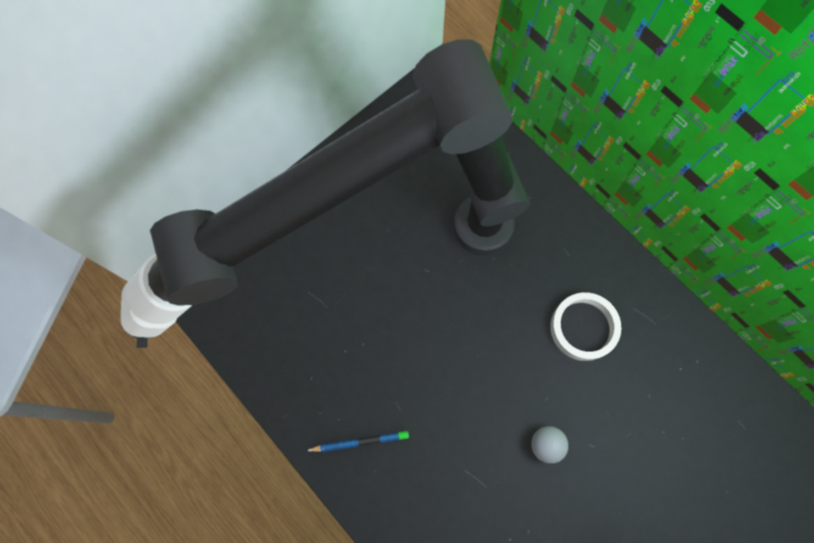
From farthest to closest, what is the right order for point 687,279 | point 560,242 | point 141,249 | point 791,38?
point 687,279, point 560,242, point 141,249, point 791,38

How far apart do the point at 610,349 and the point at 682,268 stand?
1.534ft

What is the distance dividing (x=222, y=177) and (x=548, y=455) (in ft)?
1.877

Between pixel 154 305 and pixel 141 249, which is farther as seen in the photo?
pixel 141 249

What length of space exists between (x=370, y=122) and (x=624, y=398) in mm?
560

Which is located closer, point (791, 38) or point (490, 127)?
point (490, 127)

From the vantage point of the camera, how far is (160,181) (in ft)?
2.549

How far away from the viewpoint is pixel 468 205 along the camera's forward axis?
0.926 metres

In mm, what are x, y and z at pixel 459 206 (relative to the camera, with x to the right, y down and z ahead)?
(76, -95, 930)

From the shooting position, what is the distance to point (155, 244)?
603mm

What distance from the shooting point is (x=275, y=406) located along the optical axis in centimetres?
88.6

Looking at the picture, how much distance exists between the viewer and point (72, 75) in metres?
0.565

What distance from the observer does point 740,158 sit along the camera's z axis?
91.5cm

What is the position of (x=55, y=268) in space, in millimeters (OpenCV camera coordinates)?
(-674, -6, 1216)

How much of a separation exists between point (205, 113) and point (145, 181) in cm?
11.1

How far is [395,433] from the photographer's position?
34.23 inches

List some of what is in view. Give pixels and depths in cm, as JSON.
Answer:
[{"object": "ball", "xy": [549, 445], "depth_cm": 82.3}]

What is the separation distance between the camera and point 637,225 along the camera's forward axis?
127.2 cm
